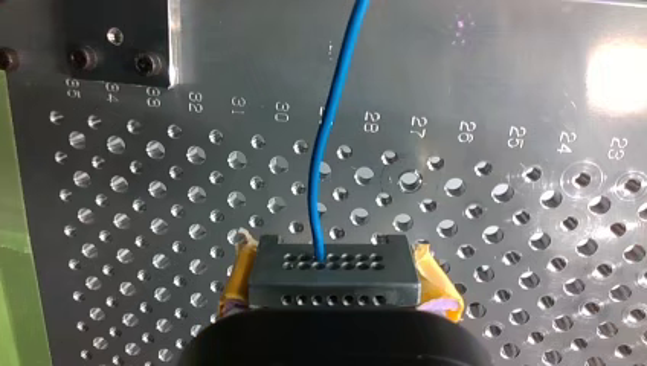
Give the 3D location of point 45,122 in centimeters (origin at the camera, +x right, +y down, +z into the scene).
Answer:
(-13.6, -3.5, 22.3)

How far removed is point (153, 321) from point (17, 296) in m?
0.083

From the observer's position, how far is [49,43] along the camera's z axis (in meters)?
0.209

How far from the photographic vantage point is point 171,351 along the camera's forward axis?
10.23 inches

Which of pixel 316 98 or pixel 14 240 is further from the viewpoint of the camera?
pixel 14 240

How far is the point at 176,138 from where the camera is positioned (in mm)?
215

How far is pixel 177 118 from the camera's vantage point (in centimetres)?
21.2

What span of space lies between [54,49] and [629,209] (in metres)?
0.262

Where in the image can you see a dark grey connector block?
(336, 278)

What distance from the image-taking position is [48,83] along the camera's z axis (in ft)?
0.708

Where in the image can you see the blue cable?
(318, 153)

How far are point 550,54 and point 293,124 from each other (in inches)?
4.20

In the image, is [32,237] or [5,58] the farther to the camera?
[32,237]

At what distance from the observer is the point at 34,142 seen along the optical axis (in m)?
0.228

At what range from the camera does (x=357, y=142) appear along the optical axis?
0.202 meters

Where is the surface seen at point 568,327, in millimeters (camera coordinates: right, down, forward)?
(115, 62, 218)

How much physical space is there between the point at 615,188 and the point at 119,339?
0.262 metres

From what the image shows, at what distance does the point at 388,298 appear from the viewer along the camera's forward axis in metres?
0.102

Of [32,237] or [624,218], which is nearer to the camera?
[624,218]
